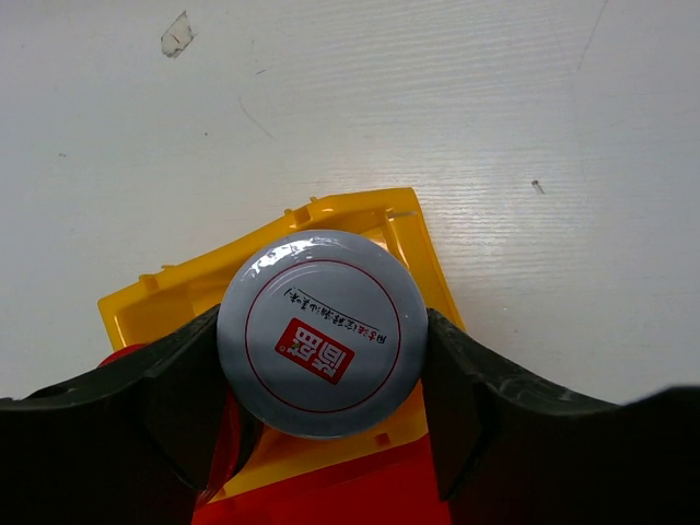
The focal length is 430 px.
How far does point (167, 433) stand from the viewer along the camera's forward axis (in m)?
0.092

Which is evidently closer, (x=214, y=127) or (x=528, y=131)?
(x=528, y=131)

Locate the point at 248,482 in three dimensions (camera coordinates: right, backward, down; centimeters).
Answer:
(-4.6, -21.2, 10.7)

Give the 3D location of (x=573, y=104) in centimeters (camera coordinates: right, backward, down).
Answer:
(14.1, -25.8, -9.9)

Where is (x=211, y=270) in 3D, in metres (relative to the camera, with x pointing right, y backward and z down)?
(-0.066, -0.218, 0.002)

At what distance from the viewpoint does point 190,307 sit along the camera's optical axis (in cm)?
28.5

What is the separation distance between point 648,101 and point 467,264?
0.142 m

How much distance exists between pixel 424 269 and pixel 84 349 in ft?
0.854

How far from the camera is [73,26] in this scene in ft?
1.043

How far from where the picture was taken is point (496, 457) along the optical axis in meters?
0.072

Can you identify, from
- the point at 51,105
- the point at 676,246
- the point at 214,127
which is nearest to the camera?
the point at 676,246

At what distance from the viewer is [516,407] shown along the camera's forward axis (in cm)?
6.4

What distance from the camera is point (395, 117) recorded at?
27.7cm

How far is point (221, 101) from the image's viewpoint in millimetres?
298

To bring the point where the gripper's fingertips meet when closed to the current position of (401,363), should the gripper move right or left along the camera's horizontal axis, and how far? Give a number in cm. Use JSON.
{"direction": "right", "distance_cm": 2.2}

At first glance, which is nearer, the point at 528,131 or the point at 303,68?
the point at 528,131

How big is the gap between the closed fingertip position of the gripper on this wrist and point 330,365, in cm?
3.2

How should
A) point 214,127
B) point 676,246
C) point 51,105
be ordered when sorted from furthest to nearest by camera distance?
point 51,105, point 214,127, point 676,246

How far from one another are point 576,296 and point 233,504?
227mm

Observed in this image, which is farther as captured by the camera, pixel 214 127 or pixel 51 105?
pixel 51 105

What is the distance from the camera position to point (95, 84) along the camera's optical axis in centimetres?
31.5

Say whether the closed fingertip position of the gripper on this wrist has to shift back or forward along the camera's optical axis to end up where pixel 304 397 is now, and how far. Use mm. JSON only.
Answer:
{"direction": "back", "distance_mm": 29}

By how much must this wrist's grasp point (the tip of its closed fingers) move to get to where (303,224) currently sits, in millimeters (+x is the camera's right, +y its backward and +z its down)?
(-13, -58, -37)

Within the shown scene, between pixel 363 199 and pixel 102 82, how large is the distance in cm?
23.5

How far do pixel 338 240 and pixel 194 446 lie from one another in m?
0.066

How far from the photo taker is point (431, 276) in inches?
9.16

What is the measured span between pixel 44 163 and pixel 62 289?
0.097m
